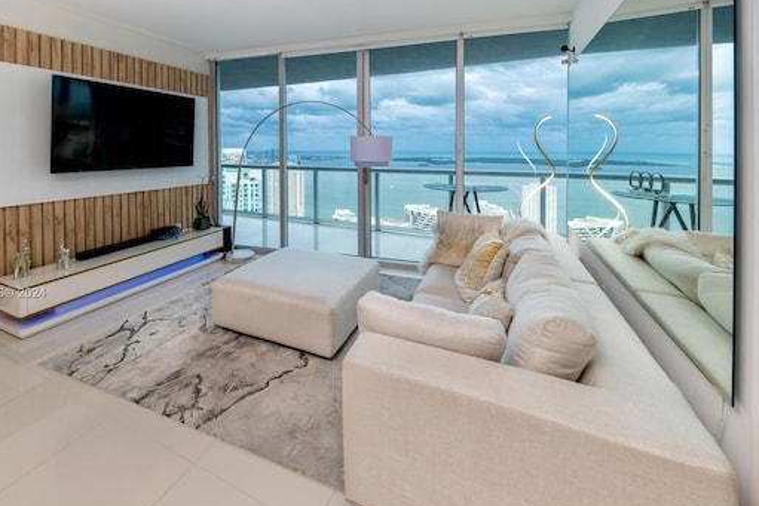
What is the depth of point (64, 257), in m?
3.756
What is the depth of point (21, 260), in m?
3.563
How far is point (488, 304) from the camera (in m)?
2.090
